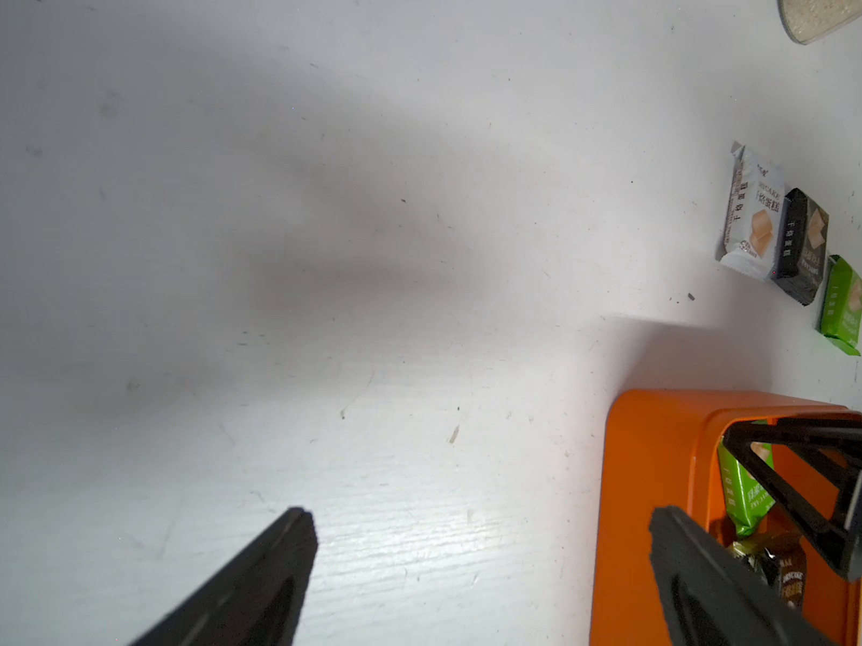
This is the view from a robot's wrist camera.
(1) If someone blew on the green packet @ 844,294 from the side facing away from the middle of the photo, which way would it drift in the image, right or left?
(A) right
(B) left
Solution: B
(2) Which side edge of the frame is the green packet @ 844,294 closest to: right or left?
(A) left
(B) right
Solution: B
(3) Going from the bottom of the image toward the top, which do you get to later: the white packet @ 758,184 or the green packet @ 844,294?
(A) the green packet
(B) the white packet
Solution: B
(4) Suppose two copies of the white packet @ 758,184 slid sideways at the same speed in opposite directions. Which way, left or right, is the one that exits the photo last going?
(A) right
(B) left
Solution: B
